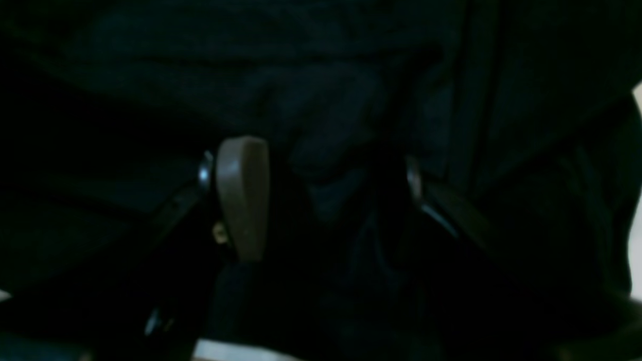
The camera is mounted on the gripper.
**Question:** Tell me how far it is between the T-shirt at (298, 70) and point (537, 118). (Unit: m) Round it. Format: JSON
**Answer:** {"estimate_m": 0.09}

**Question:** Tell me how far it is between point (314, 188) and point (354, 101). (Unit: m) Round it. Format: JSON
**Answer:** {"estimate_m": 0.04}

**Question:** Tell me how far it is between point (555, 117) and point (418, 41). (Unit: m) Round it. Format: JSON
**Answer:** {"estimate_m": 0.06}

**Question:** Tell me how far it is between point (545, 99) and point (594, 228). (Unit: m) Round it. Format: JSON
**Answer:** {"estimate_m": 0.05}

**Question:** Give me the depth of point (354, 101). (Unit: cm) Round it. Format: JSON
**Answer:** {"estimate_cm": 11}

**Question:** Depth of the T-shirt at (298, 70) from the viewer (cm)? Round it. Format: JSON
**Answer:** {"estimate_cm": 11}

